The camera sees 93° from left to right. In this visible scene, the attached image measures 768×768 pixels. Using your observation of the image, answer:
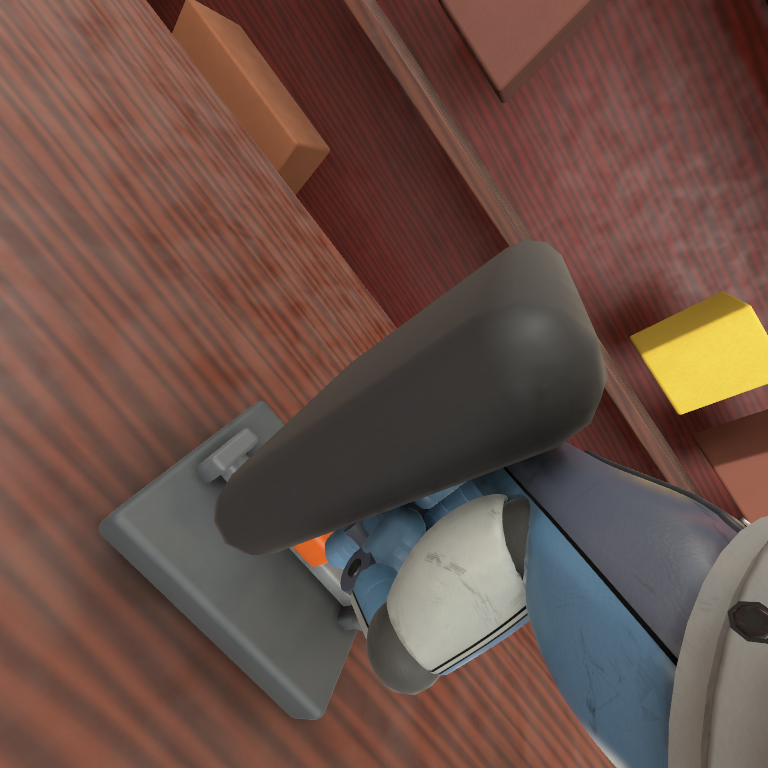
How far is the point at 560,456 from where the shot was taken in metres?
0.081

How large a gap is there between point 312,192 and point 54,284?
123.2 cm

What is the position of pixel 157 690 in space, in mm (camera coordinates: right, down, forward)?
(-119, 160, 190)

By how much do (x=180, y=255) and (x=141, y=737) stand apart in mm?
339

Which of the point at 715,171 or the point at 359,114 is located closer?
the point at 715,171

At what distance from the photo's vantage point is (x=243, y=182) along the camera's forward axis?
46.4 cm

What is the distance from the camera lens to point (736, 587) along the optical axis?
0.042 m

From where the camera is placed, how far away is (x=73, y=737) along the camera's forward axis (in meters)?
0.163

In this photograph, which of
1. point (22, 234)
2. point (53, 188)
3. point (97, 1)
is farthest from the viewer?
point (97, 1)

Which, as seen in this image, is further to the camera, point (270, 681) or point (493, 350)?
point (270, 681)

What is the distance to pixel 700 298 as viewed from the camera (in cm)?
105.5

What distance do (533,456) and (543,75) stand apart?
1269mm

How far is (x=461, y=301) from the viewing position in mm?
110

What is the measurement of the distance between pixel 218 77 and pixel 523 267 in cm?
111.6

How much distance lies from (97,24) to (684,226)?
128.9 cm

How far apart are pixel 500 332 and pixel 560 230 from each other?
1.239 metres

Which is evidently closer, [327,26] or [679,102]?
[679,102]

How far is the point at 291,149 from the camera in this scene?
0.878 m

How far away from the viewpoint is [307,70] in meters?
1.142

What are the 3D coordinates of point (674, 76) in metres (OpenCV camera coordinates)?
(0.705, -0.746, 0.880)

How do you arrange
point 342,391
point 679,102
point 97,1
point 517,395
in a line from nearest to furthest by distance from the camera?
1. point 517,395
2. point 342,391
3. point 97,1
4. point 679,102

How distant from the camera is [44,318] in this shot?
0.232 m

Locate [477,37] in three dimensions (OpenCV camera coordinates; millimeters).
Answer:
(185, -686, 717)
